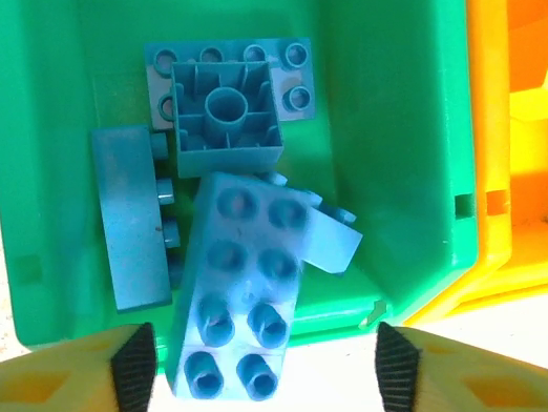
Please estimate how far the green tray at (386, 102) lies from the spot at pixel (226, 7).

79 mm

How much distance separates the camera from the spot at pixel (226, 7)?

165 mm

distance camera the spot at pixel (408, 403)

80 mm

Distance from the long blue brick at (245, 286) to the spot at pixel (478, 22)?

98 mm

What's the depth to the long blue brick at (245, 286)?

121 mm

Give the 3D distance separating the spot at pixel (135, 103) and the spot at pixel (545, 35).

169 mm

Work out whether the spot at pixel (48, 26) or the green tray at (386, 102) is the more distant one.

the green tray at (386, 102)

